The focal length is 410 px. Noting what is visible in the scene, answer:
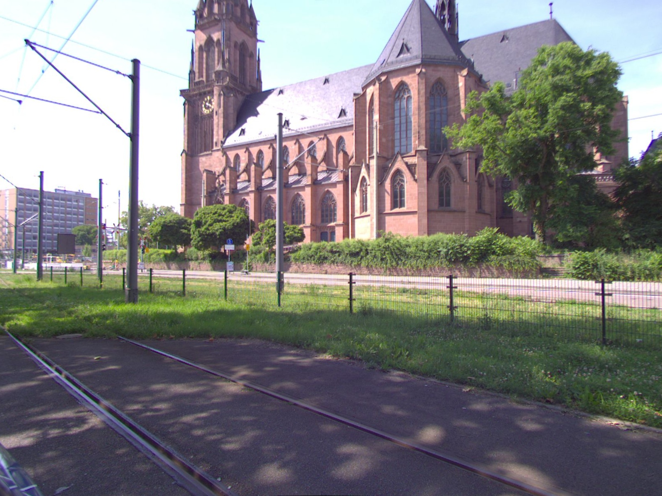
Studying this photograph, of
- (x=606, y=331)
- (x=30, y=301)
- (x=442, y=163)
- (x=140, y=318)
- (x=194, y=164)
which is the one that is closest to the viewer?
(x=606, y=331)

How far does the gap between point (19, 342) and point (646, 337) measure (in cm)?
1128

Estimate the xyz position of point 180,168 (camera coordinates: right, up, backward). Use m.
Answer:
(-28.14, 14.42, -76.58)

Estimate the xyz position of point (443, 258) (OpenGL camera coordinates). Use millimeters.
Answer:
(8561, -739, -31614)

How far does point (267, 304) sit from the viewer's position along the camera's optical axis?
13378 mm

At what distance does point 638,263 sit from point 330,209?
121ft

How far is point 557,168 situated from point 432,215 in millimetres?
12244

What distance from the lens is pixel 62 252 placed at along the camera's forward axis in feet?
207

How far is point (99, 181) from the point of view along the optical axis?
2996 centimetres

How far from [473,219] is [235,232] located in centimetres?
2591

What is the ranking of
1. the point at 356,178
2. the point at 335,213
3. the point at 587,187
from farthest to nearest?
the point at 335,213 → the point at 356,178 → the point at 587,187

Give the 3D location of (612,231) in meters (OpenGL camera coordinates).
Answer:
(21.07, 1.19, -31.33)

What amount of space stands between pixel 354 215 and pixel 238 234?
13.7 metres

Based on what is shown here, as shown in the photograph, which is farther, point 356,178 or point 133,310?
point 356,178

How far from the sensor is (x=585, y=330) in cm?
805

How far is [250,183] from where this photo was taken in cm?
6888

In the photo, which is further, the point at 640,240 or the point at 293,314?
the point at 640,240

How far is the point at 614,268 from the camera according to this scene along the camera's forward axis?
2600 cm

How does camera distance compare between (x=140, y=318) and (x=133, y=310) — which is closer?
(x=140, y=318)

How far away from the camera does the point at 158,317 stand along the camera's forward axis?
9.18m

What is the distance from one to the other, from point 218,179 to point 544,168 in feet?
162

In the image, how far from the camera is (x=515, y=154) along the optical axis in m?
30.9

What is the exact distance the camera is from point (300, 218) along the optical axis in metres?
59.8
